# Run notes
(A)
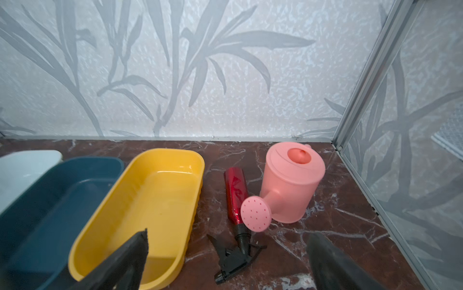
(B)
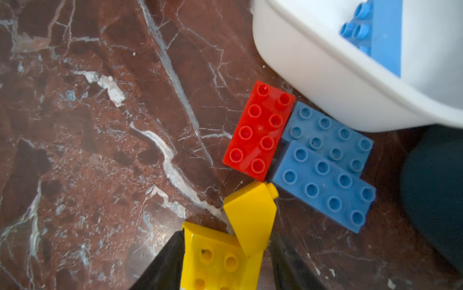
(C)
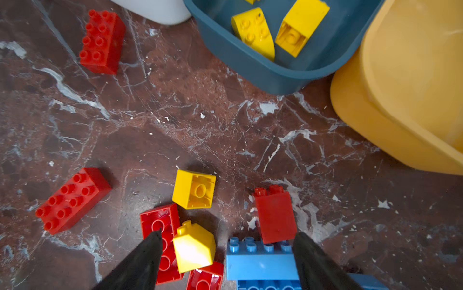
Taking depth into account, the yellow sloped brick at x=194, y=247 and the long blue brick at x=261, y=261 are 6.1 cm apart.
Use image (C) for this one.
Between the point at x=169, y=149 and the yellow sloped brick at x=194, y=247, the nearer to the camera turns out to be the yellow sloped brick at x=194, y=247.
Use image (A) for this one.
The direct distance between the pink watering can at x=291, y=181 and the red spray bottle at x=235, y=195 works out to 11.6 cm.
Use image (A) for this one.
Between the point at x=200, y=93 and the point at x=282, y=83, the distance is 23.4 cm.
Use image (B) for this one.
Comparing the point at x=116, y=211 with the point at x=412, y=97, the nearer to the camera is the point at x=412, y=97.
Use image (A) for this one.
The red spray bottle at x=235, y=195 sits 31.8 cm from the camera.
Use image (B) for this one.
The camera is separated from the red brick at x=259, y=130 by 11.7 cm.
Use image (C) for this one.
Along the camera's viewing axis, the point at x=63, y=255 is 18.4 cm out.
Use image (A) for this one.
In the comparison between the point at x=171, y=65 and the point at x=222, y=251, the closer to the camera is the point at x=222, y=251.
